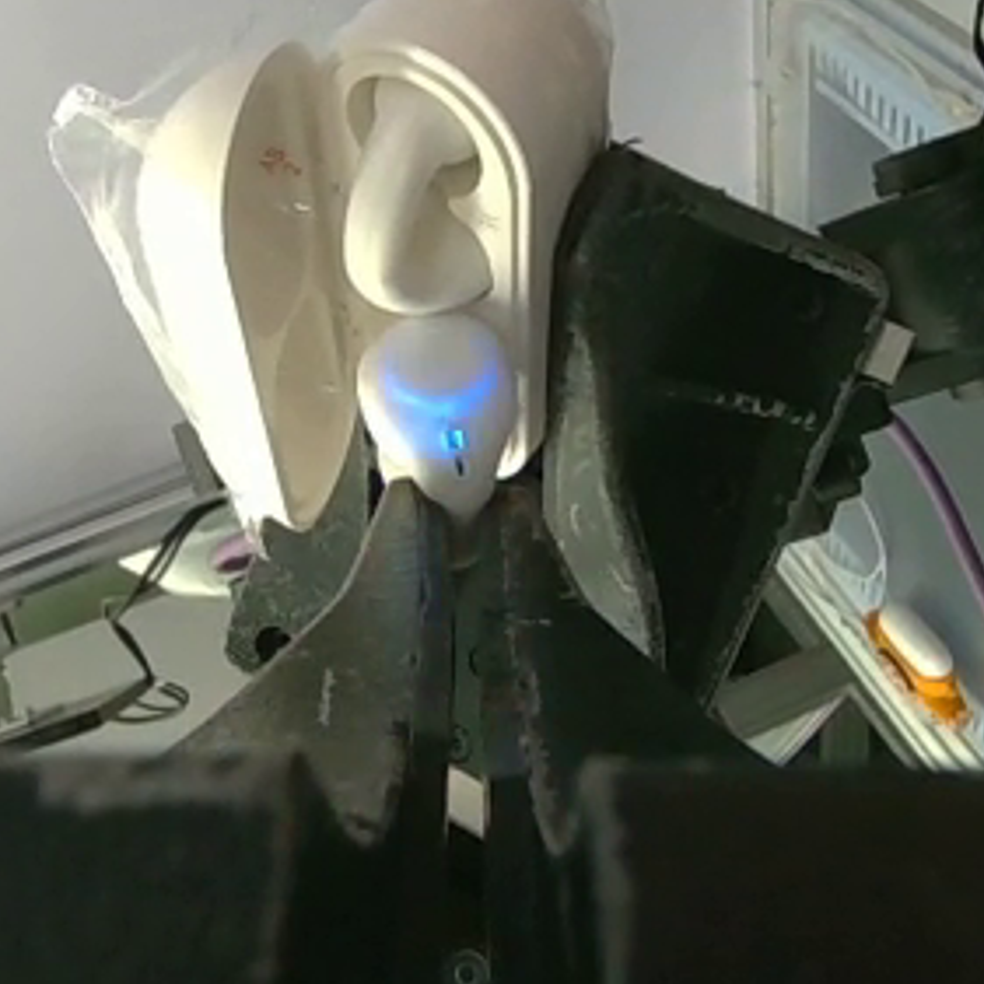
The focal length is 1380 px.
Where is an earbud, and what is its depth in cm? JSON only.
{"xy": [435, 376], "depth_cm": 13.4}
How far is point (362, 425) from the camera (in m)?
0.16
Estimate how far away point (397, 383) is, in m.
0.13
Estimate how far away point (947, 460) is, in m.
0.77
